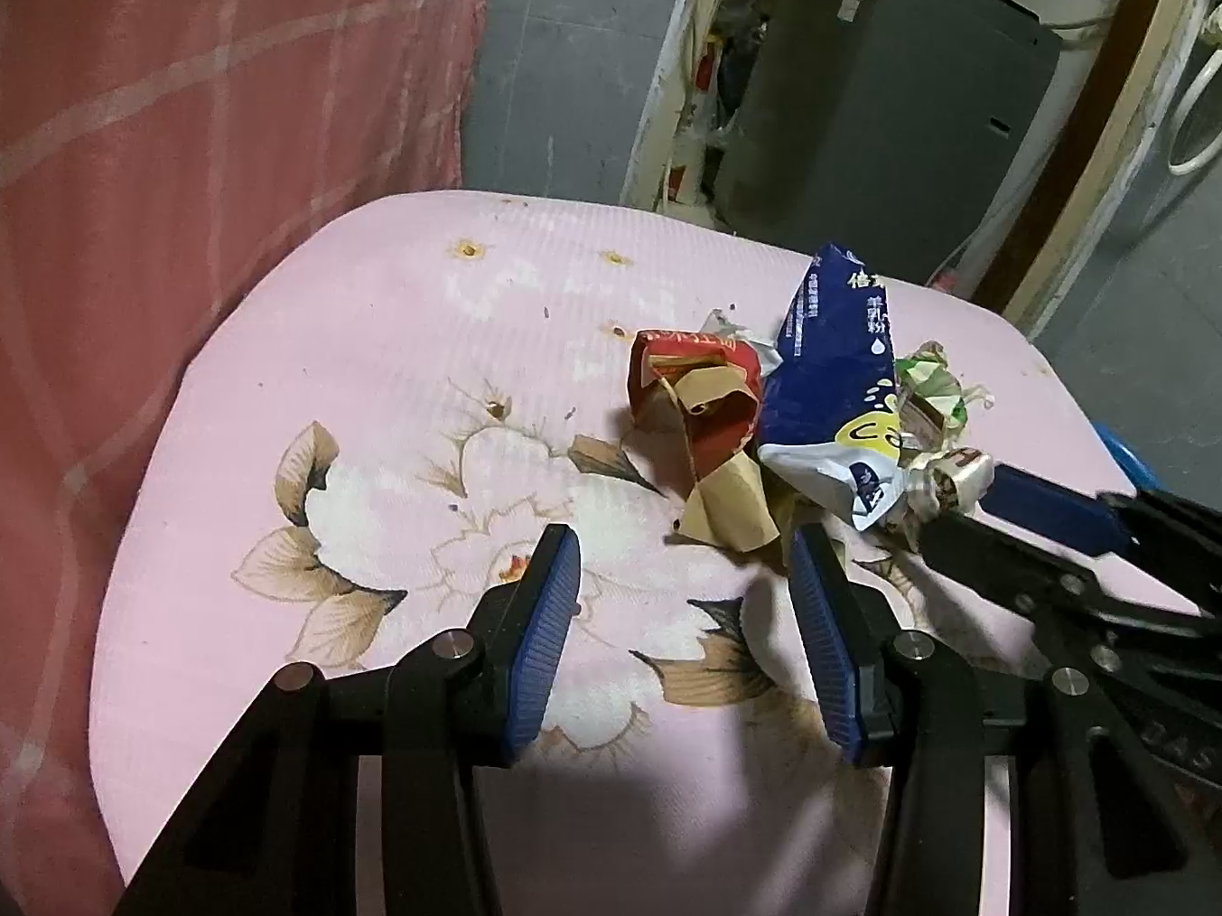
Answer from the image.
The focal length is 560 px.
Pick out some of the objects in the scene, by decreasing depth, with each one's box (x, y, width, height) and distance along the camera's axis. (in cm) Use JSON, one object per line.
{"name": "green crumpled wrapper", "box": [894, 341, 99, 112], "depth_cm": 18.5}
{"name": "blue snack wrapper", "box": [757, 244, 148, 286], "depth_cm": 15.4}
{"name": "red crumpled paper packaging", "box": [628, 331, 151, 222], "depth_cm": 14.7}

